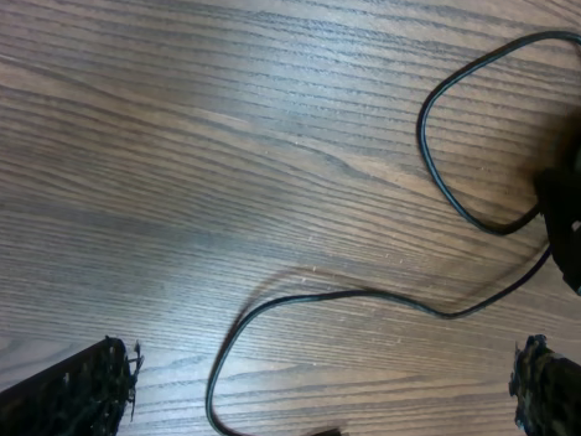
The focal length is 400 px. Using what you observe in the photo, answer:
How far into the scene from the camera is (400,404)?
0.336m

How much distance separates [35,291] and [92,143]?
100mm

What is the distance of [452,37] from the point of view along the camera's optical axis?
246 mm

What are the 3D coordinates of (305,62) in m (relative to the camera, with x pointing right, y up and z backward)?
(0.009, 0.092, -0.239)

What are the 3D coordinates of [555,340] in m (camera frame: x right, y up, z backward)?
(0.242, -0.112, -0.342)

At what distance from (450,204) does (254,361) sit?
0.602ft

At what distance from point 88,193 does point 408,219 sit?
20.4 cm

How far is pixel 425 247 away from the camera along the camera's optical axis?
290mm

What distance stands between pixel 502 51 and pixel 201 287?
0.831 feet

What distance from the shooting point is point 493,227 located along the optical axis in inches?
11.57

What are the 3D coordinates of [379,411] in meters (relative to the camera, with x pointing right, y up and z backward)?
(0.076, -0.166, -0.335)

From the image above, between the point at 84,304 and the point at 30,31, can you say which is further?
the point at 84,304

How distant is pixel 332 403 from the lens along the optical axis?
32.4cm

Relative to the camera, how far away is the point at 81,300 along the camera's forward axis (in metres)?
0.264

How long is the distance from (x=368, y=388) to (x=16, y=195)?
279 mm

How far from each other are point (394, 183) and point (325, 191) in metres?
0.049

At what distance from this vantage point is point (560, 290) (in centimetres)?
32.5

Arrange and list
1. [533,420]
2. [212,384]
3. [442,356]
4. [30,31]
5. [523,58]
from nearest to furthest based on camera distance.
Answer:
[533,420] < [30,31] < [523,58] < [212,384] < [442,356]

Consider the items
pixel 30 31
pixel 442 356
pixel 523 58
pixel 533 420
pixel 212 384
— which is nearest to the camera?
pixel 533 420

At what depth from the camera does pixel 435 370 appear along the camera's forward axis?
33.1 centimetres

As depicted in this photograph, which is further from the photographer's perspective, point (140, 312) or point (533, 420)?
point (140, 312)

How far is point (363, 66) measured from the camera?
24.4cm

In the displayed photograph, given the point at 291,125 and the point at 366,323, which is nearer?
the point at 291,125
